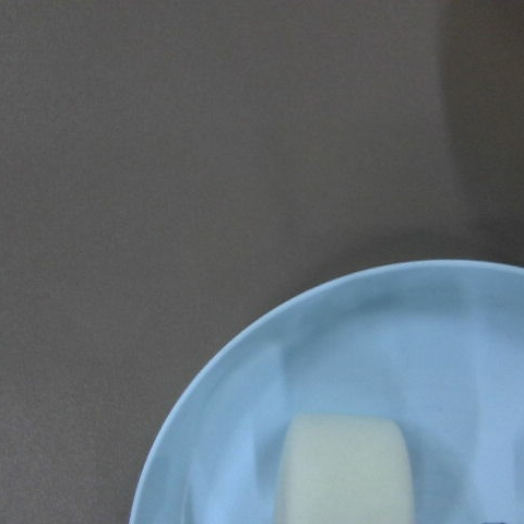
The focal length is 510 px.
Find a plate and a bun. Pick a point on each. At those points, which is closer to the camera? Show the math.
Plate: pixel (478, 372), depth: about 16.0 cm
Bun: pixel (342, 471), depth: about 13.3 cm
Depths: 13.3 < 16.0
Answer: bun
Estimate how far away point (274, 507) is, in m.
0.164
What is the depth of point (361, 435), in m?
0.144
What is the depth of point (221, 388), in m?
0.153
